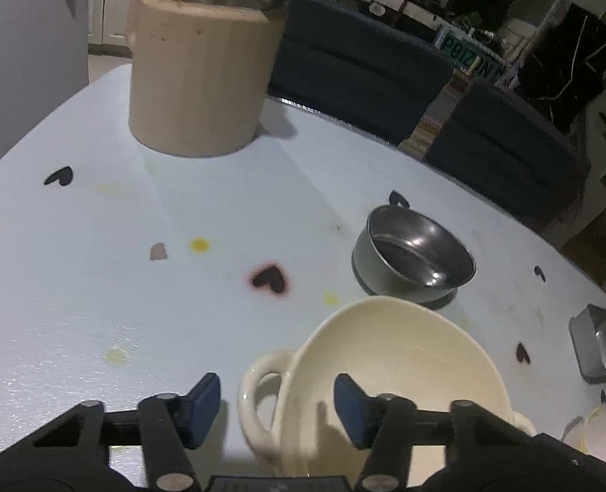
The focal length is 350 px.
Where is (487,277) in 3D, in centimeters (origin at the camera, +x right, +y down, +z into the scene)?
(22.2, 3.0, 37.7)

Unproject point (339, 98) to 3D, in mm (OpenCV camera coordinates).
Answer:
(90, -357, 787)

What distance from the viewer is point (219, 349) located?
8.89 inches

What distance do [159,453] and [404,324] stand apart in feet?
0.60

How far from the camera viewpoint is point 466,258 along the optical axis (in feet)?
1.01

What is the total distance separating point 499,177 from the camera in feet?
2.67

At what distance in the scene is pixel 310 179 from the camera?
0.37 meters

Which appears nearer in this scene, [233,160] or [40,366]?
[40,366]

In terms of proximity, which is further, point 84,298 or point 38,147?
point 38,147

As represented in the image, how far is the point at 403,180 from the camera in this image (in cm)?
42.8

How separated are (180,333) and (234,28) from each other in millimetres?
238

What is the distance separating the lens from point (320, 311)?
271 mm

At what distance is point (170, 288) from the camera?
24.1 cm

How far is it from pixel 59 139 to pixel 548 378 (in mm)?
617

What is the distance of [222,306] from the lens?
0.809 feet

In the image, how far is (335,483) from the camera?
0.06 metres

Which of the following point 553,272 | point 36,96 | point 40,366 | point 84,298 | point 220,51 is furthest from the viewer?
point 36,96

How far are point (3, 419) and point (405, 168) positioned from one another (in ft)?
1.64

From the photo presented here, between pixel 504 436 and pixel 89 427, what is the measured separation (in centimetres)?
11.0

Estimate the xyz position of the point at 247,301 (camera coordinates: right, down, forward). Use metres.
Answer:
(-0.041, 0.041, 0.256)

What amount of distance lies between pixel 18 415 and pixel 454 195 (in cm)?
53.3

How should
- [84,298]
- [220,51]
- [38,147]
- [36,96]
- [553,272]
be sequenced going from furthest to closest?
[36,96]
[553,272]
[38,147]
[220,51]
[84,298]

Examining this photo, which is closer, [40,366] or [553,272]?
[40,366]
